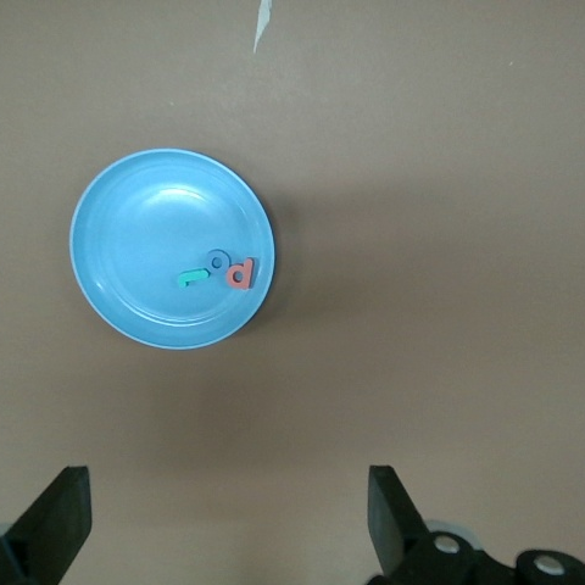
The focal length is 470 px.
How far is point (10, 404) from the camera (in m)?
0.537
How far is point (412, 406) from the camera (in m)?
0.528
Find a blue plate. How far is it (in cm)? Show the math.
Pixel: (172, 237)
Opposite edges: (98, 175), (246, 322)
Span in pixels = sqrt((246 - 98)^2 + (322 - 175)^2) = 209 px
True span ≈ 19.8 cm
Distance from the camera = focal length * true span / span in pixels = 470 * 19.8 / 209 = 44.5 cm
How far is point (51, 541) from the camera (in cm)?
12.2
